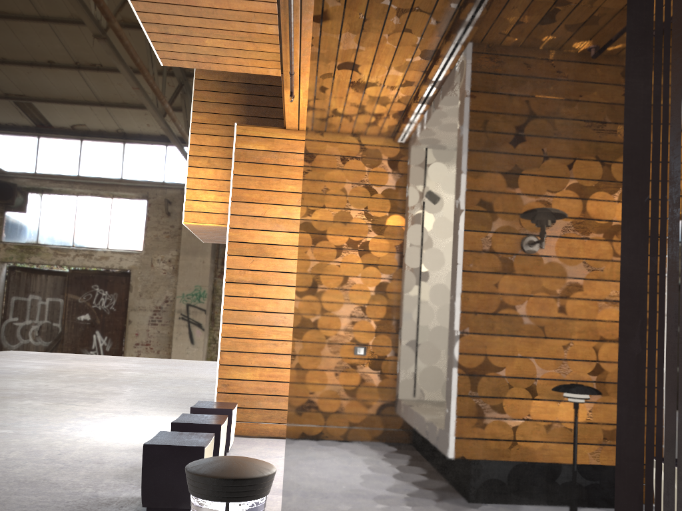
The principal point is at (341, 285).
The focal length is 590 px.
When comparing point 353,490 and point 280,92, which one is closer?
point 353,490

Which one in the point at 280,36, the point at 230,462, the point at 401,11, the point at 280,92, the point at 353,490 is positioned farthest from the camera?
the point at 280,92

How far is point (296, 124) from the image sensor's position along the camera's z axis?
5767 mm

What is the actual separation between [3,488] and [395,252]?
3.43 m

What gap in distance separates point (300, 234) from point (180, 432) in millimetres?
2765

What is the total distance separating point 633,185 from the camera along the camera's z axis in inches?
55.6

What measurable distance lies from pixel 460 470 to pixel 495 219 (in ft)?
1.91

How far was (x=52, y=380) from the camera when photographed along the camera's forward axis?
9.50 meters

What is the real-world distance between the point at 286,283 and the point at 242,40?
7.88ft

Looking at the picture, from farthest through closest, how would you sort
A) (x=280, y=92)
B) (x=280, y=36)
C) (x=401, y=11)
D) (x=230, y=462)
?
(x=280, y=92), (x=280, y=36), (x=230, y=462), (x=401, y=11)

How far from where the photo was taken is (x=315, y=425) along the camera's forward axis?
1.31 metres

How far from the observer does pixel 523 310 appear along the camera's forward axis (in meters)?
1.37

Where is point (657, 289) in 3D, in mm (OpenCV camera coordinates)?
(749, 11, 1398)

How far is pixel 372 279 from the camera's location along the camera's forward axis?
135 centimetres

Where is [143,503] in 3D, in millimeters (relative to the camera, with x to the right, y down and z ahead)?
(-1116, 1235, 3333)

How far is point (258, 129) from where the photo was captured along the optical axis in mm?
5890

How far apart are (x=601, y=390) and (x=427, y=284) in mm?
476

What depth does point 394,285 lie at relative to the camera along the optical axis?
135cm

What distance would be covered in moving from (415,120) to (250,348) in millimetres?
4592

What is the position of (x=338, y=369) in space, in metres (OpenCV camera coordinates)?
(-0.01, 0.19, 1.33)

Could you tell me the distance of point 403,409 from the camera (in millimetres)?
1332

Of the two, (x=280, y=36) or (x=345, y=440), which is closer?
(x=345, y=440)
